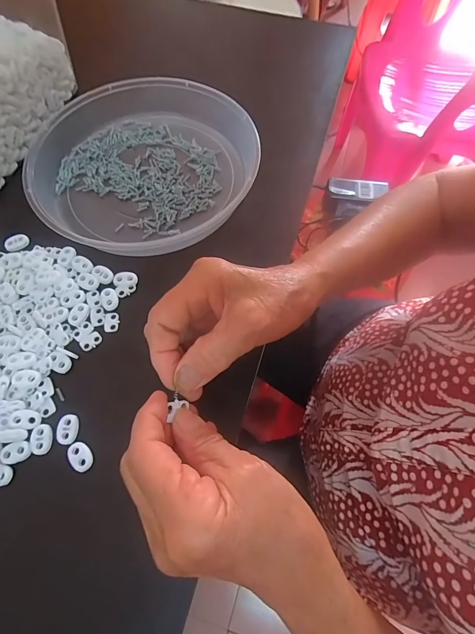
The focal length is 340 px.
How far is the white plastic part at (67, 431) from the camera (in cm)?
27.0
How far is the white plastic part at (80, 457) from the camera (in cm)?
26.1
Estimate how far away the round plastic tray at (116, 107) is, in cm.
36.7
